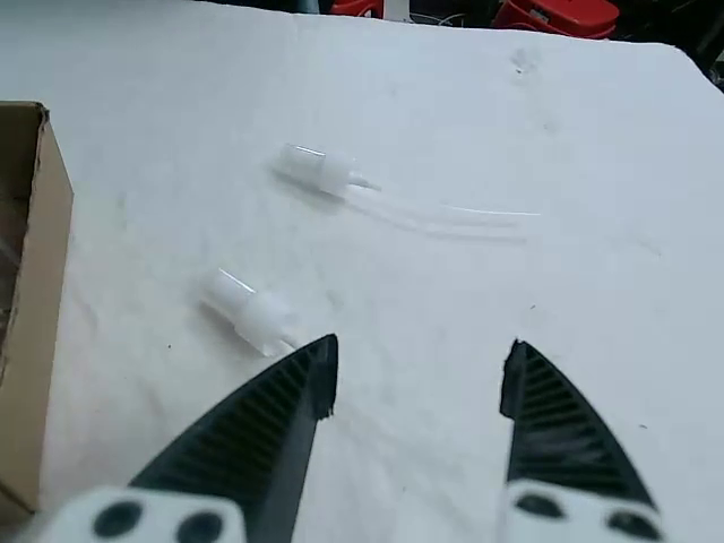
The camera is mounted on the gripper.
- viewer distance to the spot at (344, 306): 0.247 m.
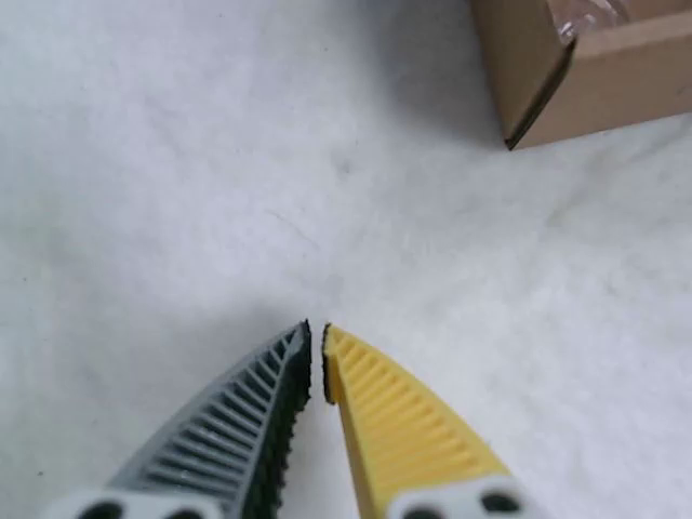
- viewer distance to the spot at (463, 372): 0.151 m.
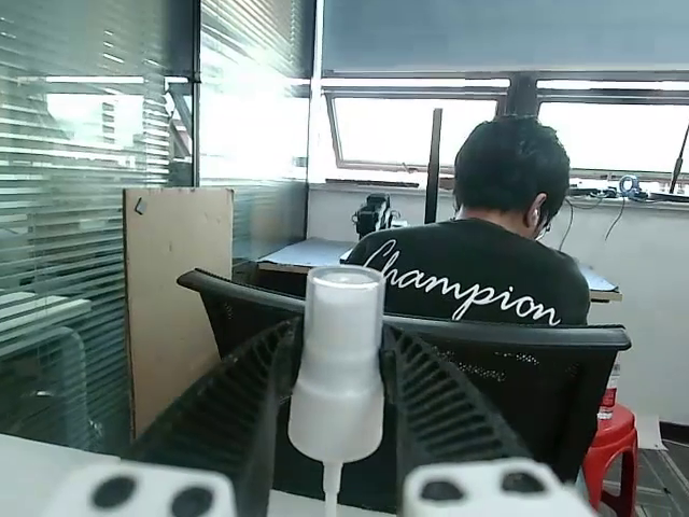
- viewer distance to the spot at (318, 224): 2.288 m.
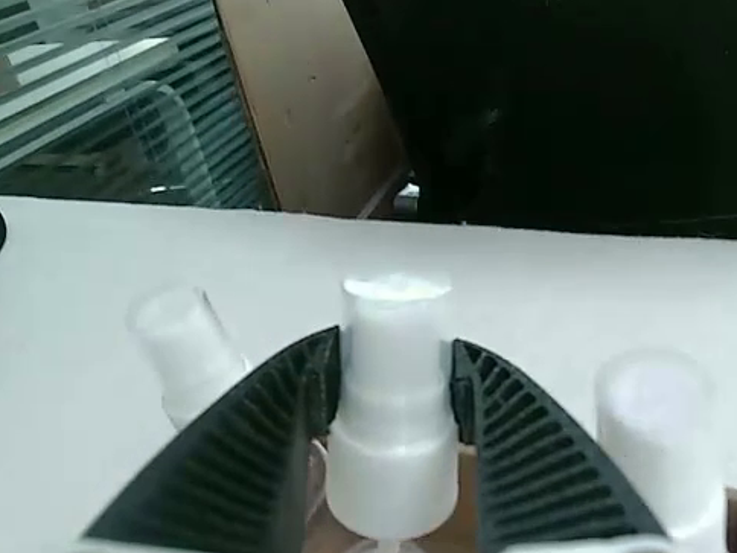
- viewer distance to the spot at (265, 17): 1.040 m.
